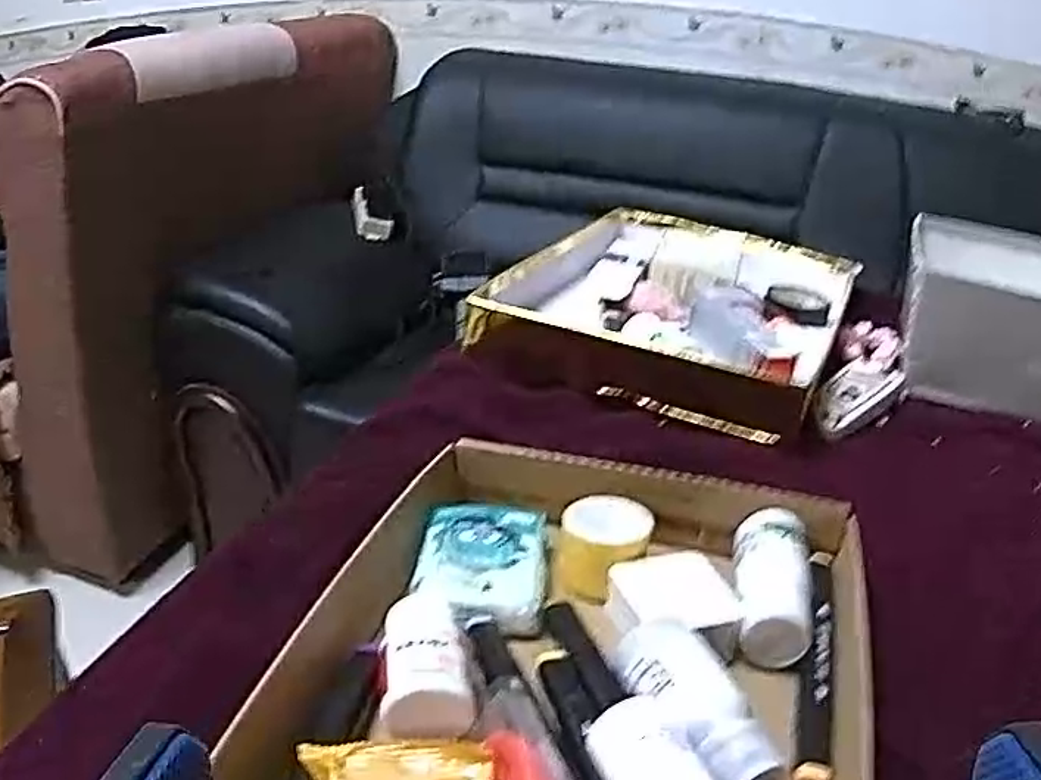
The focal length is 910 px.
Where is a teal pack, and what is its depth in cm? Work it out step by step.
Location: (485, 557)
Edges: (418, 553), (547, 576)
Span in pixels = √((547 − 418)² + (576 − 553)²) = 131 px
Actual span ≈ 5.8 cm
Distance = focal length × actual span ÷ span in pixels = 910 × 5.8 ÷ 131 = 40.3 cm
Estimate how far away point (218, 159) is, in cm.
137.4
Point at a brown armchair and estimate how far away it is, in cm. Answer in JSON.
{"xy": [168, 247], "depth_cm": 132.8}
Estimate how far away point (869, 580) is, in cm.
43.5
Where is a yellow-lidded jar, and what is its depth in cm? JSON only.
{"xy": [608, 540], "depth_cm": 38.9}
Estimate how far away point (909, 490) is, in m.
0.51
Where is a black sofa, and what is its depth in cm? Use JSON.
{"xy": [728, 159], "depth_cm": 154.4}
